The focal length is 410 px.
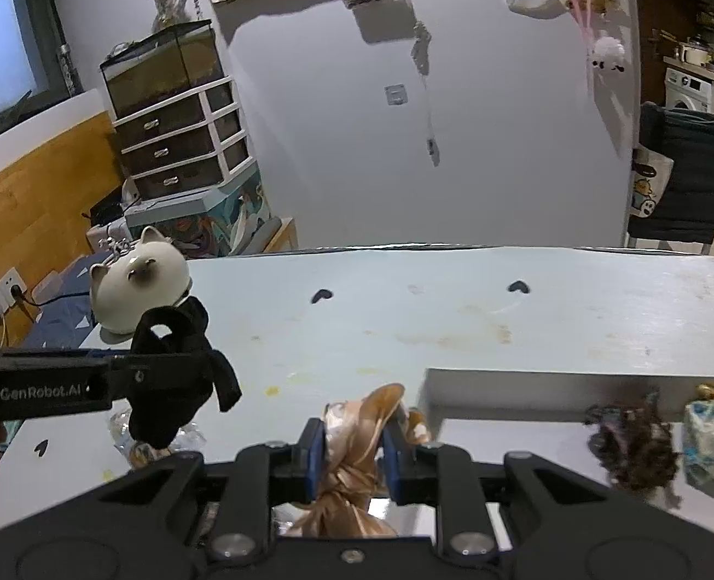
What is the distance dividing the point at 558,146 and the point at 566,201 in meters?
0.173

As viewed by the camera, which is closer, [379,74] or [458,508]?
[458,508]

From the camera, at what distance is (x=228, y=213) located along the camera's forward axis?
110.4cm

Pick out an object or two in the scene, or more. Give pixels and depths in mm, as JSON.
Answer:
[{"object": "dark patterned scrunchie", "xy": [631, 449], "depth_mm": 231}, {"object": "peach satin scrunchie", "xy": [353, 440], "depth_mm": 121}]

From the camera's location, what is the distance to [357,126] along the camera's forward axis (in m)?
1.111

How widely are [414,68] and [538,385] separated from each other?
0.936 m

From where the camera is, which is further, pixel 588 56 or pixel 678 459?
pixel 588 56

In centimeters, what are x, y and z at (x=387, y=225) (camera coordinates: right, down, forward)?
(9.6, -20.4, 127.3)

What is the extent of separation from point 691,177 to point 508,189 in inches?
24.91

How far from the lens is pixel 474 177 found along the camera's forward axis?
110.9 cm

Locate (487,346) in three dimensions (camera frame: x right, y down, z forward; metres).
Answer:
(0.140, 0.059, 0.416)

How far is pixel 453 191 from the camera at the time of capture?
3.774 ft

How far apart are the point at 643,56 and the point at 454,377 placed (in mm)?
3238

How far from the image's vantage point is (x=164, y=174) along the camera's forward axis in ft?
3.491

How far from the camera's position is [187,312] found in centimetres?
20.8

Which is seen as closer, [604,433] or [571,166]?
[604,433]

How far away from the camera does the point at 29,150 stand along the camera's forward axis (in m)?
0.911

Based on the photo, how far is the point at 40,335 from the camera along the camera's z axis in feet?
2.661
